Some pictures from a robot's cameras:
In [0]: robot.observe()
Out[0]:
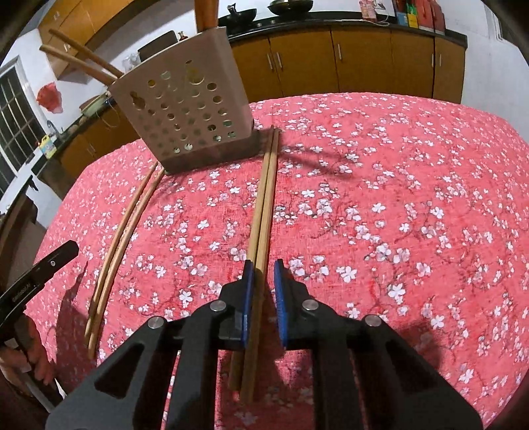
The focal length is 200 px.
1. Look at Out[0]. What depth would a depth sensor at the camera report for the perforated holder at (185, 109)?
6.8in
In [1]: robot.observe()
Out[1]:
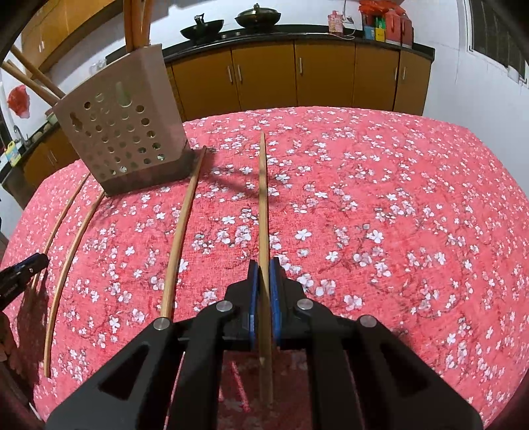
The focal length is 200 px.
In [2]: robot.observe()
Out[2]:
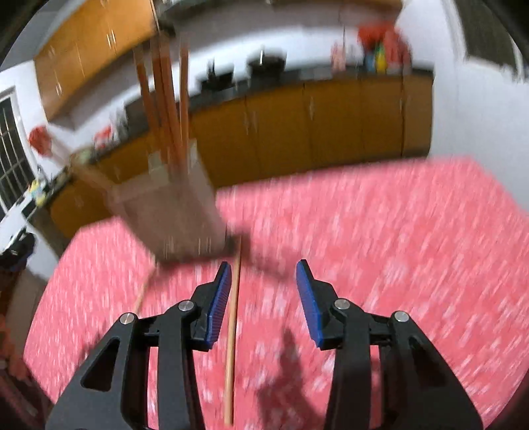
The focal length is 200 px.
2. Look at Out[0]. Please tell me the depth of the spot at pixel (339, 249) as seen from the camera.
5.1in
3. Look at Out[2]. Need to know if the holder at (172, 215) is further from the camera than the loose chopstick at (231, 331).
Yes
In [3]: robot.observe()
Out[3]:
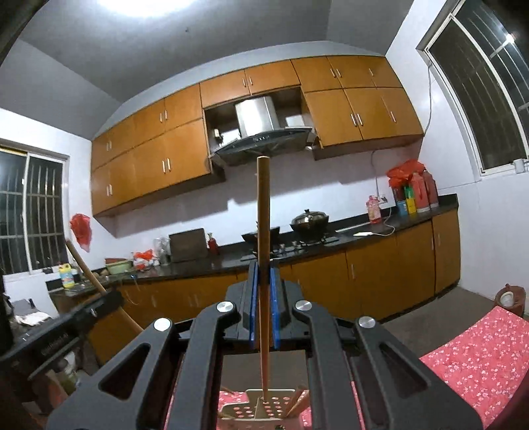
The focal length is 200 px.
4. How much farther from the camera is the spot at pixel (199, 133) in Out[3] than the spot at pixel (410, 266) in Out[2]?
56.0in
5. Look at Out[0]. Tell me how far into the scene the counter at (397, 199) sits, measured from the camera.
5.5in
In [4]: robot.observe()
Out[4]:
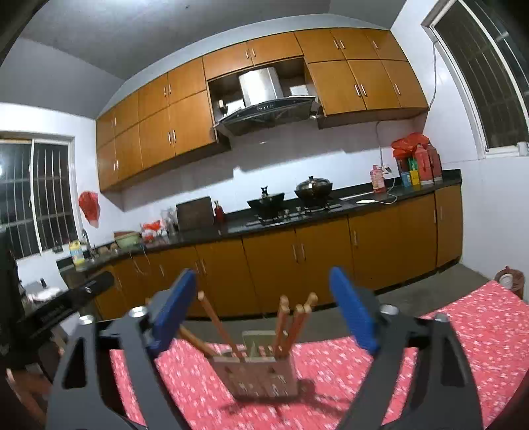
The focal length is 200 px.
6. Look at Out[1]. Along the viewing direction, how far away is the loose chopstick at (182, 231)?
6.1in
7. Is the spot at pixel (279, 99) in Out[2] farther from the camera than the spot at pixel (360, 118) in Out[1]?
Yes
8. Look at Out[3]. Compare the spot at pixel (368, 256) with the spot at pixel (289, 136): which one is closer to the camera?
The spot at pixel (368, 256)
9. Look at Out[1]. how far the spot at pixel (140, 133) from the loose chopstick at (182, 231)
4.2in
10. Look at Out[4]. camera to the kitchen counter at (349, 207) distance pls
52.1in
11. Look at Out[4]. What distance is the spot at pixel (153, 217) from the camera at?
85.5in
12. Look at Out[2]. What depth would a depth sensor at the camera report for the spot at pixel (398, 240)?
9.0in
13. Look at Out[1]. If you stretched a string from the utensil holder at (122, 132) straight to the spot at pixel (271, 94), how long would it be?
48.7in
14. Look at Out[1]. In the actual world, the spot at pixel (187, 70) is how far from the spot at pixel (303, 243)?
51.7in
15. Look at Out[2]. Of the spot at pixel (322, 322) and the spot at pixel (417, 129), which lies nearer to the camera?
The spot at pixel (322, 322)
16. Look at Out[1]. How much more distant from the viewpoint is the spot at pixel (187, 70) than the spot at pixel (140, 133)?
31.4in
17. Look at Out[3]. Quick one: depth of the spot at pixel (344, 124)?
58.8in
